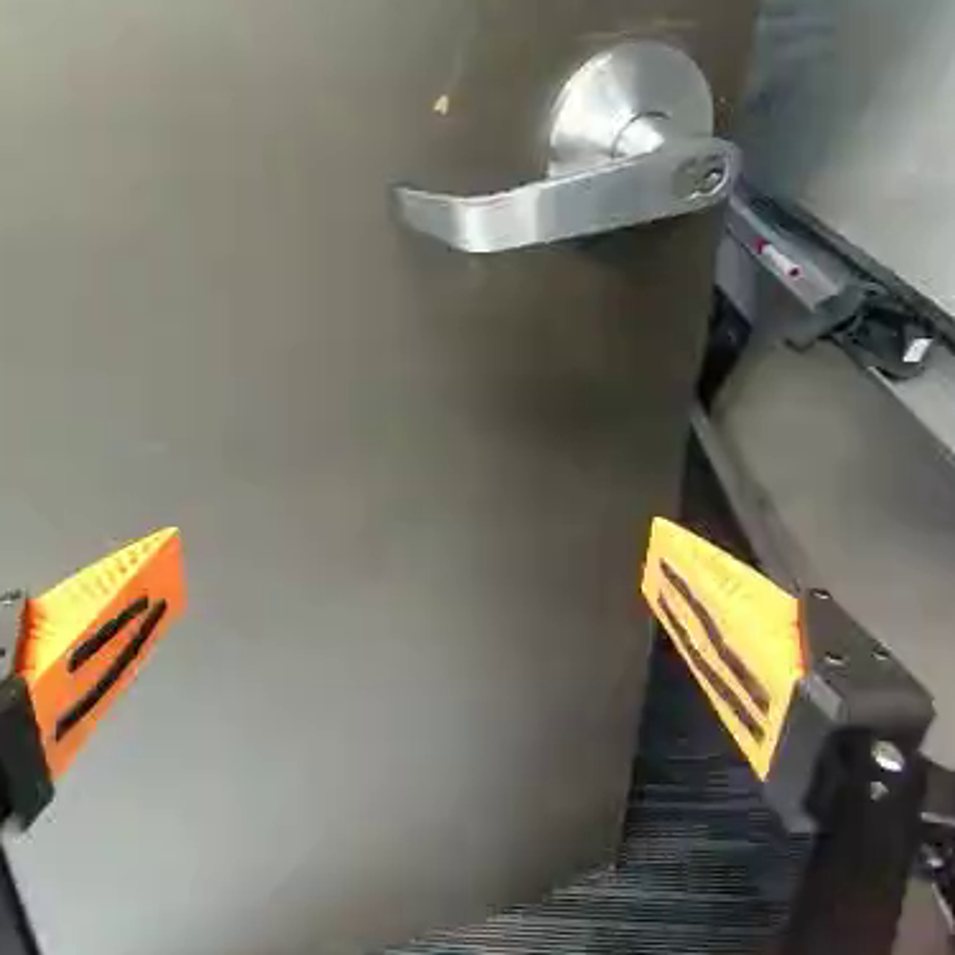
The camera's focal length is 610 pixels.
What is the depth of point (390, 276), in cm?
29.4
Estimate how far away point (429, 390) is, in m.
0.335
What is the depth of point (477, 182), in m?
0.280
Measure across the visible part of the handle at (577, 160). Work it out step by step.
Physical size ≈ 15.3 cm
Edge pixels: (409, 228), (712, 106)
Apparent size = √((712 − 409)² + (228 − 106)²) = 327 px
